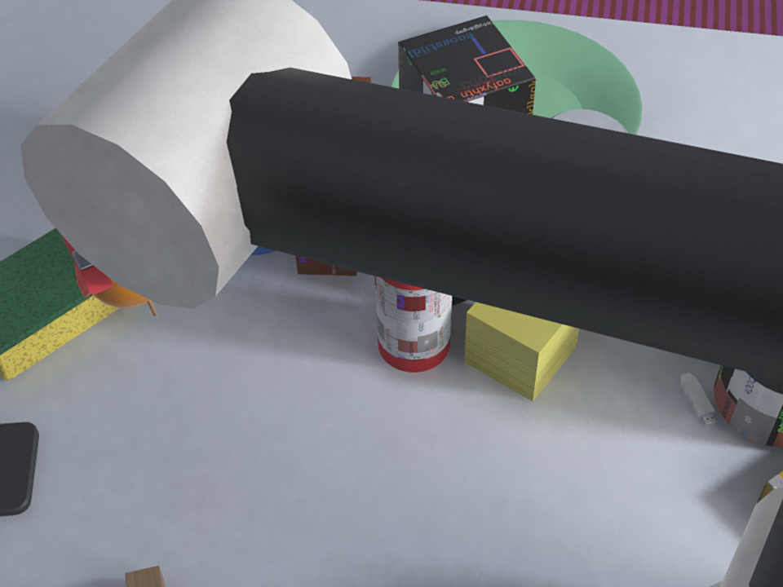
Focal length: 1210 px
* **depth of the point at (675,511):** 31.5 inches
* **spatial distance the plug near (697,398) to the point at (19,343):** 18.9 inches
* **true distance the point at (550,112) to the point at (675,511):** 15.2 inches
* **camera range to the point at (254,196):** 19.6 inches
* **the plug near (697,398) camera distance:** 33.4 inches
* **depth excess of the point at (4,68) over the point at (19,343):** 9.1 inches
